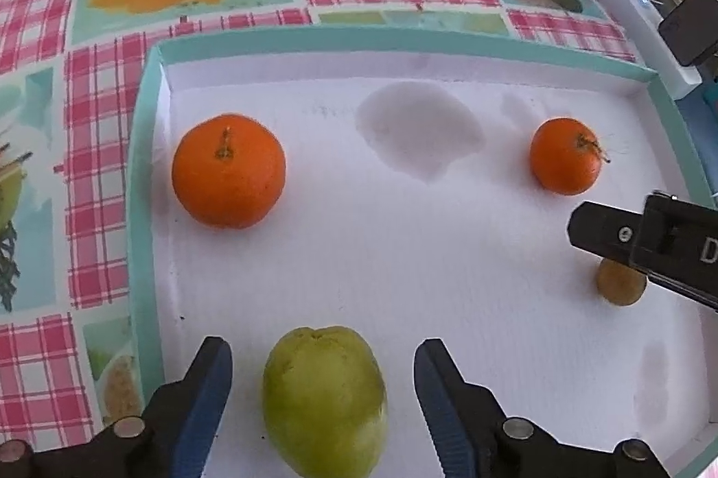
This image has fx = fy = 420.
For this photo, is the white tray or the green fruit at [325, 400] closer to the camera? The green fruit
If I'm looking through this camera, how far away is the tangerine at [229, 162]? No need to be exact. ~5in
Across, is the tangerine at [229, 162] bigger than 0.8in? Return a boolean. True
